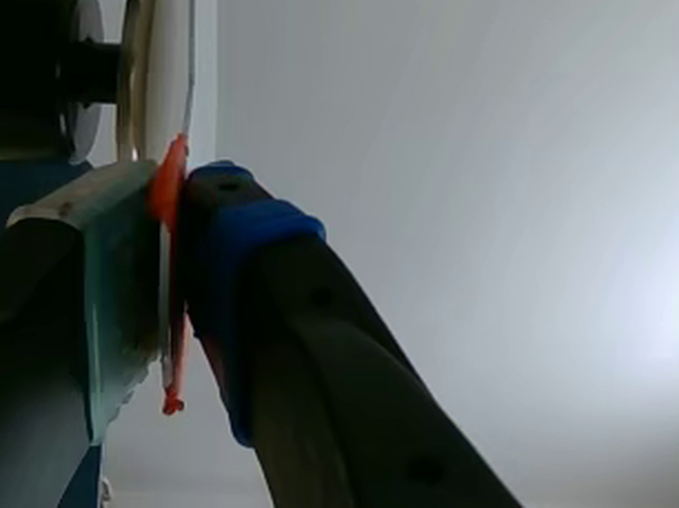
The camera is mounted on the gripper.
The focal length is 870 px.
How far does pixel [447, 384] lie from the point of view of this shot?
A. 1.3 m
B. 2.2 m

B. 2.2 m

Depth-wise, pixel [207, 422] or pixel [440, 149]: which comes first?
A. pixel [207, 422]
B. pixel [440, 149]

B. pixel [440, 149]

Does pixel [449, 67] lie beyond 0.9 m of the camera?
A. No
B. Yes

B. Yes

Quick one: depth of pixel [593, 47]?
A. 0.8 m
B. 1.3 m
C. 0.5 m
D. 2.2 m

B. 1.3 m

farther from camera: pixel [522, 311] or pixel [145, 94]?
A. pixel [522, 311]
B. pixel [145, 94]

A. pixel [522, 311]

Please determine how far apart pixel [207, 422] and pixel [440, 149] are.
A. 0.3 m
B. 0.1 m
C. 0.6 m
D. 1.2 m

D. 1.2 m

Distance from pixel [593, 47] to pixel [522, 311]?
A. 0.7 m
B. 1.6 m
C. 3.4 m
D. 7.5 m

A. 0.7 m

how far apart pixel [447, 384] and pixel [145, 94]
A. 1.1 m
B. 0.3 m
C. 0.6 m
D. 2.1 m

D. 2.1 m

